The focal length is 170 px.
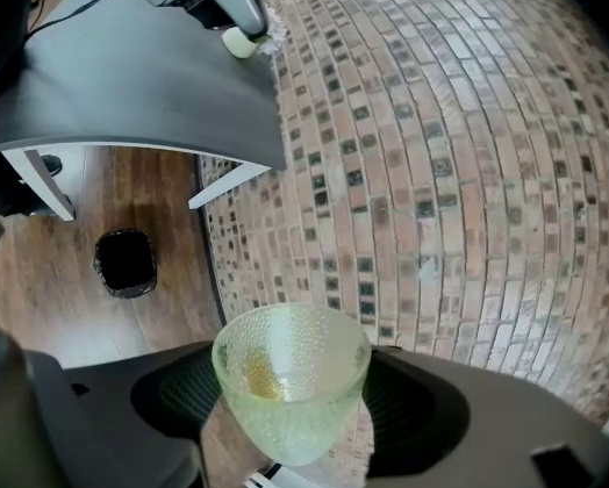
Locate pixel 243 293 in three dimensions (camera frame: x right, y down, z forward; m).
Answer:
(-0.328, 0.265, 0.884)

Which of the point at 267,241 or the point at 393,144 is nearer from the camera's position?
the point at 393,144

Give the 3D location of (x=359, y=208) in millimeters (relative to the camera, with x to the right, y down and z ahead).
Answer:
(163, -106, 507)

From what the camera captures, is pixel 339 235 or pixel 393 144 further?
pixel 339 235

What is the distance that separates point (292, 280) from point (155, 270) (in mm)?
604

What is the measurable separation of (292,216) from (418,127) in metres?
0.486

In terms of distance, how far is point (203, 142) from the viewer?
361 millimetres

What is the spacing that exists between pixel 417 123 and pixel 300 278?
24.49 inches

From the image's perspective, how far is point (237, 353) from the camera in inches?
3.47

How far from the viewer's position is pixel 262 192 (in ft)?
2.329

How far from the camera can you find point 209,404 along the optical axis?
0.197ft

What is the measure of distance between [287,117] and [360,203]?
0.433 meters

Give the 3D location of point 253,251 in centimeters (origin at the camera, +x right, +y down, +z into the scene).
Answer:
(-23.3, 3.3, 78.7)

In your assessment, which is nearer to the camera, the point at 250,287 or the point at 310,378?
the point at 310,378

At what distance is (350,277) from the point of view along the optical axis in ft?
1.804

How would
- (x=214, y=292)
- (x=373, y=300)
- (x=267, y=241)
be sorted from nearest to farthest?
(x=373, y=300) → (x=267, y=241) → (x=214, y=292)

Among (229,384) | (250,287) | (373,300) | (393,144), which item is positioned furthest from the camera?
(250,287)

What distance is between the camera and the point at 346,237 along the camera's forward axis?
0.541 meters

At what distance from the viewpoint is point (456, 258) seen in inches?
14.88

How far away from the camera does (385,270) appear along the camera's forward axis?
488mm

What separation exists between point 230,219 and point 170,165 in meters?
0.589

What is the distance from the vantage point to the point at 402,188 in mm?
434

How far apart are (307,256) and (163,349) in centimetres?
101.9
